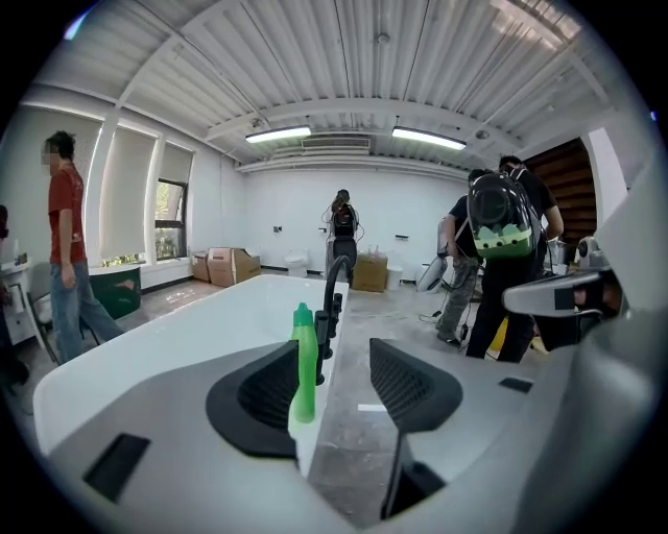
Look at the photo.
**Which is the more distant of the bottle at (304, 359) and the black tap at (330, 284)?**
the black tap

**Work out how far the spot at pixel (318, 257) is from the camera's viewpoint.**
approximately 11.4 ft

**Distance of the spot at pixel (378, 261) from the lens?**
approximately 8.4 ft

**Check whether the distance from the camera to the spot at pixel (323, 243) is below 6 ft. (Y/N)**
N

**Report the depth value at the spot at pixel (370, 317).**
approximately 5.8 ft

**How far does the camera sit from the spot at pixel (248, 289)?**
approximately 3.3 ft

